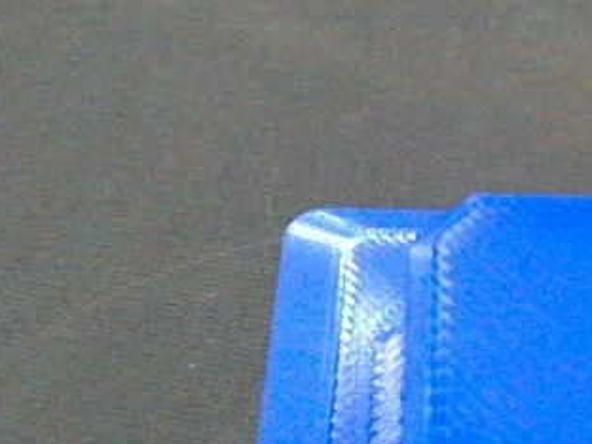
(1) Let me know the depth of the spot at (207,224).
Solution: 279 mm.
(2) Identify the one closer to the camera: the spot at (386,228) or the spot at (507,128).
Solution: The spot at (386,228).
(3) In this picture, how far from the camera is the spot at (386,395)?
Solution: 63 mm.
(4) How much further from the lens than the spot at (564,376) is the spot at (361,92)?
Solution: 268 mm.
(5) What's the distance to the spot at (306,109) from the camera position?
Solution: 316 mm.
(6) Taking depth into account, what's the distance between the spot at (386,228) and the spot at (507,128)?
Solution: 238 mm.
